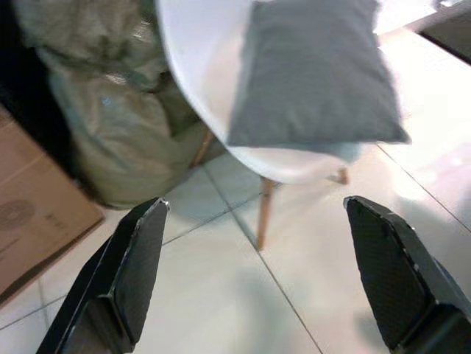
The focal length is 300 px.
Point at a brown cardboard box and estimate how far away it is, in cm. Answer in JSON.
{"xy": [46, 214], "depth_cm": 80.5}
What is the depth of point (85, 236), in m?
0.964
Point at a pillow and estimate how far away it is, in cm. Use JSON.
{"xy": [314, 80], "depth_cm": 56.1}
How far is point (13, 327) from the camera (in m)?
0.844
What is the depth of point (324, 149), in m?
0.554
